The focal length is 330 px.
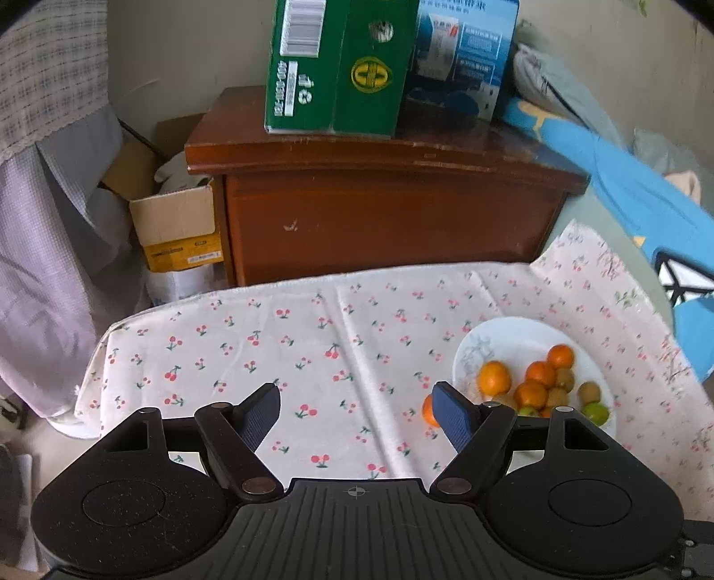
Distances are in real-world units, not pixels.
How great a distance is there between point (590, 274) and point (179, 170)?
66.5 centimetres

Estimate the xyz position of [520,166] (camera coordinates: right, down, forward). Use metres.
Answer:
(0.181, -0.158, 0.316)

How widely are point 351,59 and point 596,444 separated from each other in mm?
280

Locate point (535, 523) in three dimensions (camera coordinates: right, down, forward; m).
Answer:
(0.032, 0.039, 0.044)

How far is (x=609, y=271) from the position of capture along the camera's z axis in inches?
13.51

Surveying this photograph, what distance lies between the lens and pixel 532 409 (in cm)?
25.3

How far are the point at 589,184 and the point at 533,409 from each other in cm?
33.2

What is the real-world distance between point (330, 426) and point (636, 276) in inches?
15.59

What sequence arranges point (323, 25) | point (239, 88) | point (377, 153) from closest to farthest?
1. point (323, 25)
2. point (377, 153)
3. point (239, 88)

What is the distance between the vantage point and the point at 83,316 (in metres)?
0.34

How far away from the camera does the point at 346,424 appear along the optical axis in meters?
0.26

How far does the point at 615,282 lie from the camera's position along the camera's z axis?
335 millimetres

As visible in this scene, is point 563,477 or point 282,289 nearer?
point 563,477

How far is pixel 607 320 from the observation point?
34.9 cm

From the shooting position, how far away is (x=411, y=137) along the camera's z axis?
0.29 meters

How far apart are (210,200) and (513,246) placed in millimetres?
421

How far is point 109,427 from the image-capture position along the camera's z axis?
0.701ft

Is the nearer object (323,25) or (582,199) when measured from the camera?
(323,25)

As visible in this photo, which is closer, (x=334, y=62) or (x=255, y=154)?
(x=334, y=62)

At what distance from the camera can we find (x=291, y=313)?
0.33 metres

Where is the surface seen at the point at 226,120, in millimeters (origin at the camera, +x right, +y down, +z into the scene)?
(-135, -192, 283)

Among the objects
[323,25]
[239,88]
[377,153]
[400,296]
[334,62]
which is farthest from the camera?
[239,88]

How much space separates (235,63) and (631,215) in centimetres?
69.8
